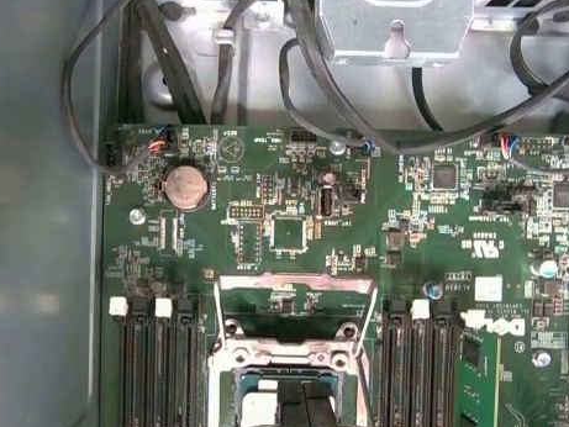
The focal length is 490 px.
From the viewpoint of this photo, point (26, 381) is 17cm away.
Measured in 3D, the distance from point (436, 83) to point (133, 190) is 16cm.
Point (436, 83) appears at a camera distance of 25cm.
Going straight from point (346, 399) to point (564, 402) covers 11cm.
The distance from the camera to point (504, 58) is 25cm.
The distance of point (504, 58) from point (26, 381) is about 26cm.
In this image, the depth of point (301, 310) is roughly 23cm.
